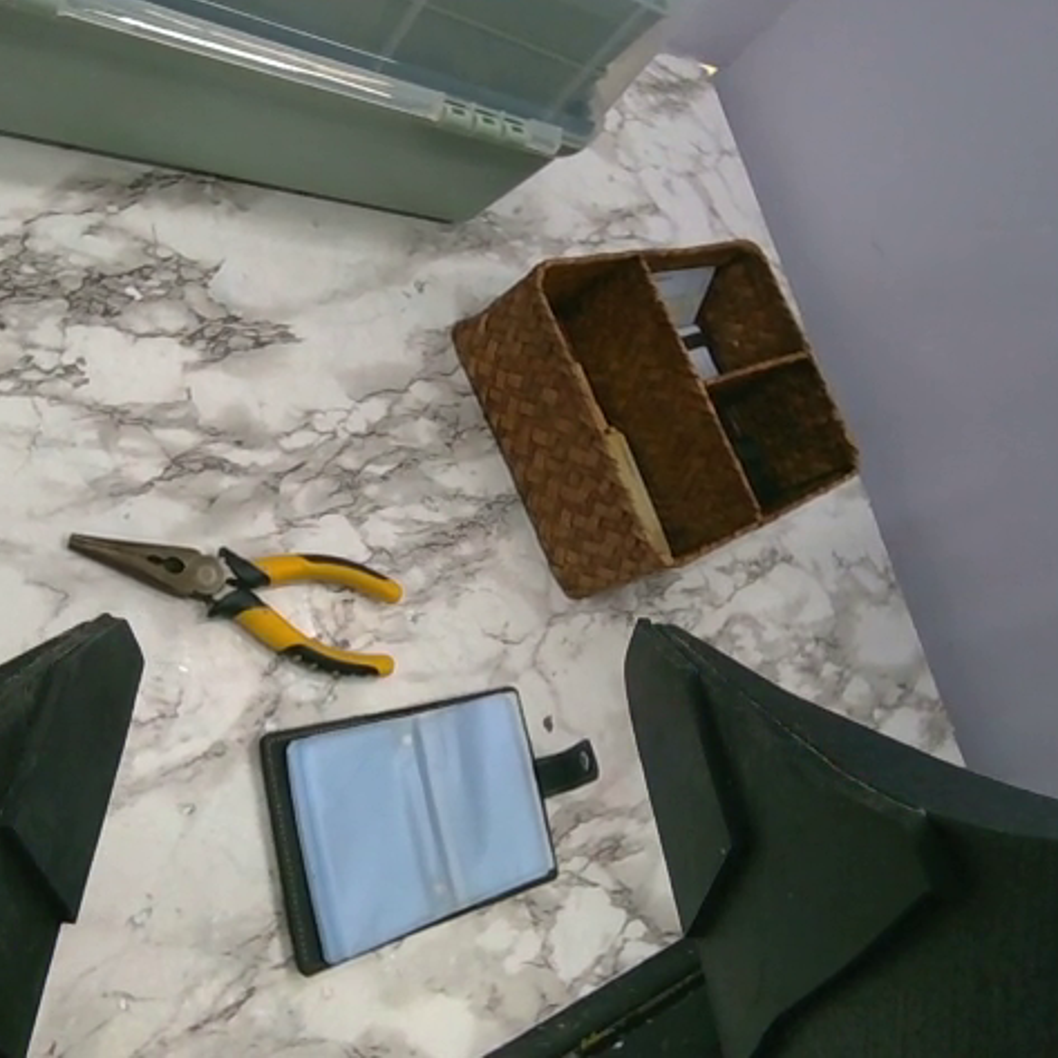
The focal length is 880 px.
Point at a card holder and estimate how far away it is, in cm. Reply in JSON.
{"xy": [408, 813], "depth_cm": 42.7}
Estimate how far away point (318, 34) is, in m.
0.39
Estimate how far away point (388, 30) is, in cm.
39.7
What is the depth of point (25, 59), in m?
0.37
